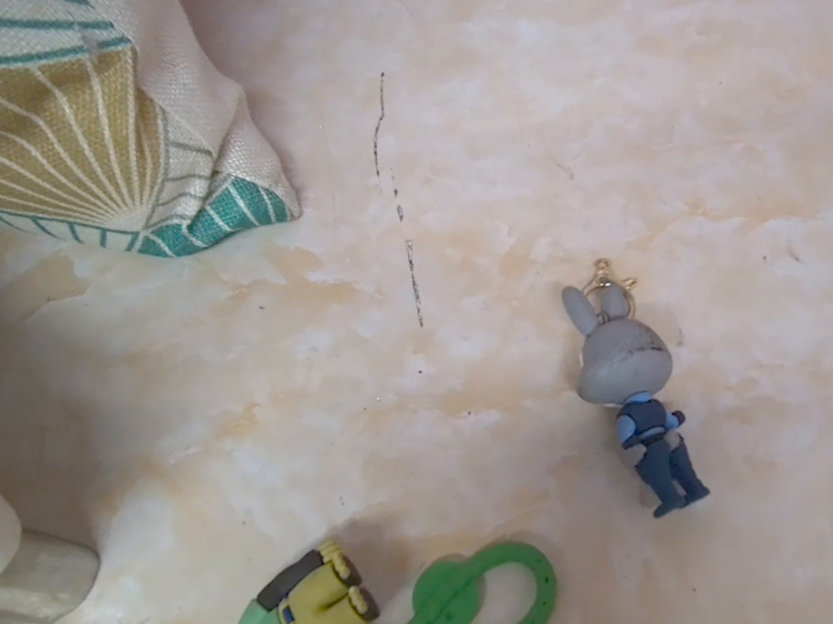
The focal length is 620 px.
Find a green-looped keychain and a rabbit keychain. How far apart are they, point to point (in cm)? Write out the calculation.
Green-looped keychain: at (448, 590), depth ≈ 20.6 cm
Rabbit keychain: at (625, 357), depth ≈ 21.1 cm
Gap across the image ≈ 9.5 cm
Depth gap = 21.1 − 20.6 = 0.5 cm
Distance = √(gap across the image² + depth gap²) = √(9.5² + 0.5²) = 9.5 cm
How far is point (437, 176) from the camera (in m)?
0.292
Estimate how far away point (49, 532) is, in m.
0.232
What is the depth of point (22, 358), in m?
0.266
